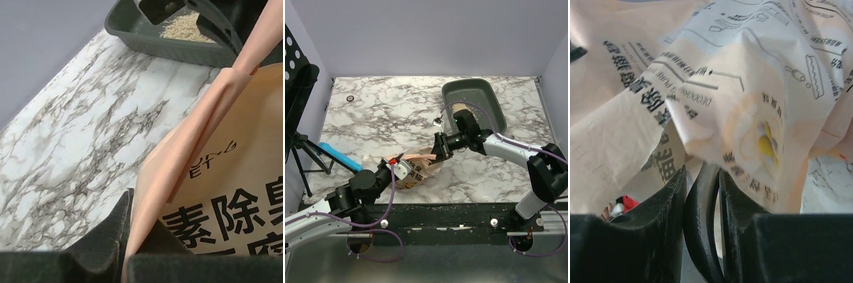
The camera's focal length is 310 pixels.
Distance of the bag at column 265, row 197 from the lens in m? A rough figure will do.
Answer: 0.14 m.
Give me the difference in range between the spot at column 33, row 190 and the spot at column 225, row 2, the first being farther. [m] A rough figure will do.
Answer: 0.34 m.
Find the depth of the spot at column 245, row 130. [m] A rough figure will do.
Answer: 0.14 m.
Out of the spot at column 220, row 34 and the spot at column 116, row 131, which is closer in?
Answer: The spot at column 220, row 34.
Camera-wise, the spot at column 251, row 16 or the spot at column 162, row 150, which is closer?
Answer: The spot at column 162, row 150.
